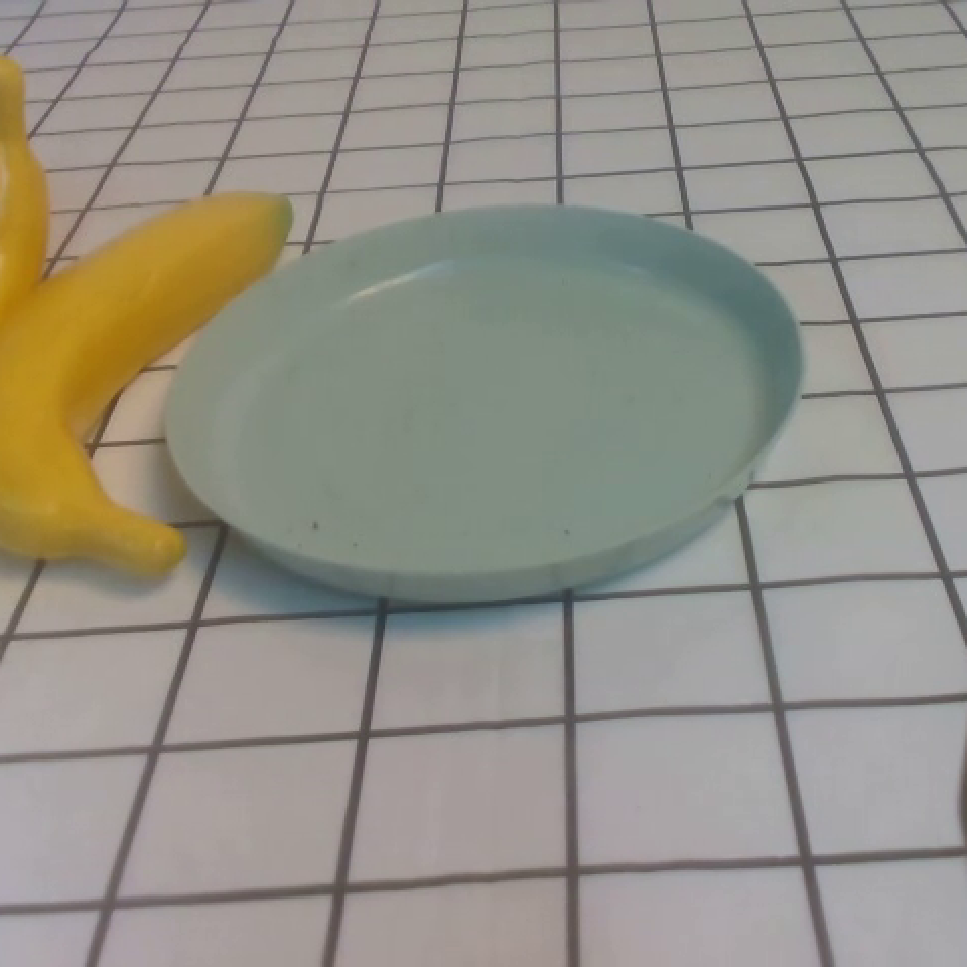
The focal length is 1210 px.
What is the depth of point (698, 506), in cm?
31.1
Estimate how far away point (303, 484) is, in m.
0.343
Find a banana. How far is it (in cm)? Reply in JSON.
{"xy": [45, 377], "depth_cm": 33.6}
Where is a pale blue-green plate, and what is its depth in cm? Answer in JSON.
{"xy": [488, 403], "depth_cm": 37.0}
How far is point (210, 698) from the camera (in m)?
0.288
